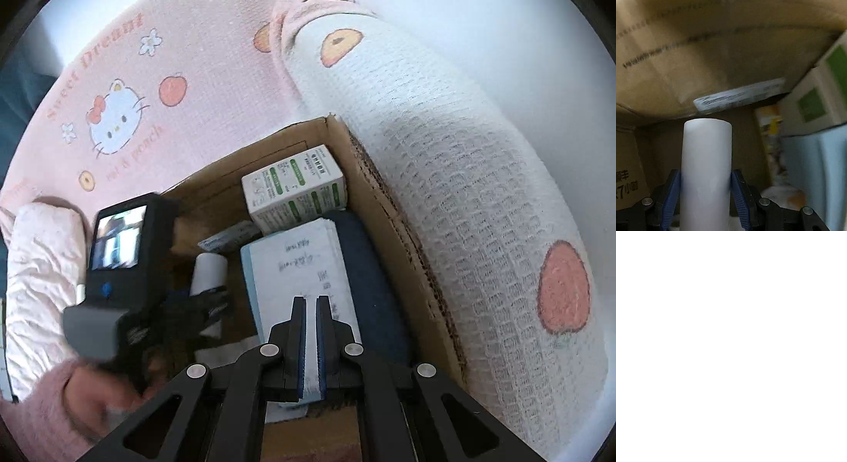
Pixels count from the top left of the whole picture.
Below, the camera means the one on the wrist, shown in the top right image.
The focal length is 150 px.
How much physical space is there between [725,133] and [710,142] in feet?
0.048

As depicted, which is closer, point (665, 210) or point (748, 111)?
point (665, 210)

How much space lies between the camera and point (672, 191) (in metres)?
0.080

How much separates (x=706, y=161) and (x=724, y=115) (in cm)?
10.0

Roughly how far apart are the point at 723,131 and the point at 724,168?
28mm

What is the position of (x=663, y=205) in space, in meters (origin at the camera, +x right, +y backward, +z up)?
(-0.036, -0.064, -0.049)

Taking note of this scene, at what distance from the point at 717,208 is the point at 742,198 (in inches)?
1.15

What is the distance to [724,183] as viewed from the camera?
10.3 centimetres

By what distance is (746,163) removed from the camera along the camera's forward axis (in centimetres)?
18.6

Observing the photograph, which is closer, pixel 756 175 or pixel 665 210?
pixel 665 210

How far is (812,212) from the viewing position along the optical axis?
0.063 meters

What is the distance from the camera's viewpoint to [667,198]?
0.071 m

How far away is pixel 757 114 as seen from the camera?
0.196 metres

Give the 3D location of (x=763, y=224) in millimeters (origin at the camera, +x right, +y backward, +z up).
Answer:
(19, -60, -55)

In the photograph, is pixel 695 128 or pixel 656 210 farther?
pixel 695 128

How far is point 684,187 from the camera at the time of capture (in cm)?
9.9

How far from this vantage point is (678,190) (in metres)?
0.094

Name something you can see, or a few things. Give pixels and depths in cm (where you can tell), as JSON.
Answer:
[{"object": "light blue book", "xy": [829, 167]}, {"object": "white paper roll", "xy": [706, 180], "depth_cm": 9.8}, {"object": "white shipping label", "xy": [740, 95]}]
